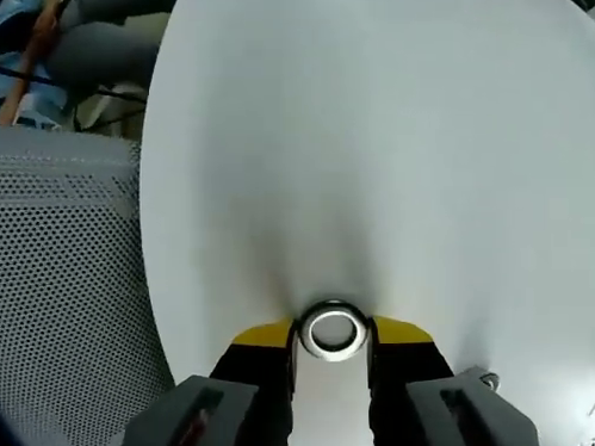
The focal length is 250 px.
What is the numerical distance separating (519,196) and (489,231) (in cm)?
3.6

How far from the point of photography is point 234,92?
12.8 cm

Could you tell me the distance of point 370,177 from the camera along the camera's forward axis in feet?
0.402

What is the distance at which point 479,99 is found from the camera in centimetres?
11.4

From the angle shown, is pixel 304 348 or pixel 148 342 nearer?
pixel 304 348

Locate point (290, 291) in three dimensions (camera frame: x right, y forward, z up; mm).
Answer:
(-4, 128, -36)

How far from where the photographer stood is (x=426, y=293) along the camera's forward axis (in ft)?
0.399

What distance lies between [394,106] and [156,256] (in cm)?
16.2

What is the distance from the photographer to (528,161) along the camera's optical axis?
0.367ft

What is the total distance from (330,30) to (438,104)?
0.080 metres

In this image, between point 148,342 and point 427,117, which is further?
point 148,342

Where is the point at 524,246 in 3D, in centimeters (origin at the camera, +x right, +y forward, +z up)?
(14.5, 11.4, -1.8)

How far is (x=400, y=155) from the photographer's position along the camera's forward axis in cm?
12.1

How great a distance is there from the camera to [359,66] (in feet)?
0.396

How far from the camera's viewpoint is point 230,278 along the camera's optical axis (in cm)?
13.1

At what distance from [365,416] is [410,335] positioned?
0.312 feet

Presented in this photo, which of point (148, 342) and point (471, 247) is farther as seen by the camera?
point (148, 342)
